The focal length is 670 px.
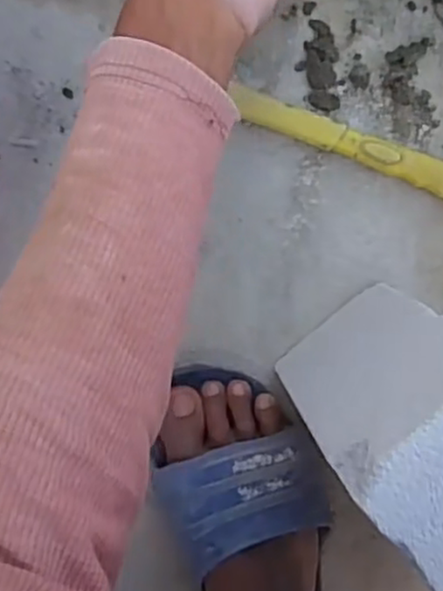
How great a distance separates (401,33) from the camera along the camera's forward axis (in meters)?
0.460

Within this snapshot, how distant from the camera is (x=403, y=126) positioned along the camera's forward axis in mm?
478

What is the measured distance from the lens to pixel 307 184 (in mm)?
483

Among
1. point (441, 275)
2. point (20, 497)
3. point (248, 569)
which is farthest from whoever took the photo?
point (441, 275)

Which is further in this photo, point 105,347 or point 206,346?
point 206,346

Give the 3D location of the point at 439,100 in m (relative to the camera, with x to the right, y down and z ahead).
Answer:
(0.159, -0.142, 0.478)

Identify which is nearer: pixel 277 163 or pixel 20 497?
pixel 20 497

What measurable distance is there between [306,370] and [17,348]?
244 mm

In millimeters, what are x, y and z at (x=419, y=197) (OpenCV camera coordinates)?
(145, -72, 485)

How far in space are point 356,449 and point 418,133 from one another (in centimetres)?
25.2

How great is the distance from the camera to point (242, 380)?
497 millimetres

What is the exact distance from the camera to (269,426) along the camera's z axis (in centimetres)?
49.0

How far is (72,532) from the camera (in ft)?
0.807

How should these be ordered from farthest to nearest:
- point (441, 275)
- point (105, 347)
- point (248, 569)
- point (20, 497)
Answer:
point (441, 275)
point (248, 569)
point (105, 347)
point (20, 497)

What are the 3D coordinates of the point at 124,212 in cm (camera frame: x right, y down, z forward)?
(-3.9, -3.4, 27.3)

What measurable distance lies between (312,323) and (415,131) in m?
0.159

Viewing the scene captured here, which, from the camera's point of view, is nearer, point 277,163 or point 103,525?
point 103,525

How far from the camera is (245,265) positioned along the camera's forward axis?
49.3 centimetres

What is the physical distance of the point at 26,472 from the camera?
0.797 ft

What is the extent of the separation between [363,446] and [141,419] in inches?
4.75

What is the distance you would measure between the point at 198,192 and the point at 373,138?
212mm

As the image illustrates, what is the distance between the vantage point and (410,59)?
459mm

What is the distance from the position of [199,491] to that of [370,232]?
0.218 meters
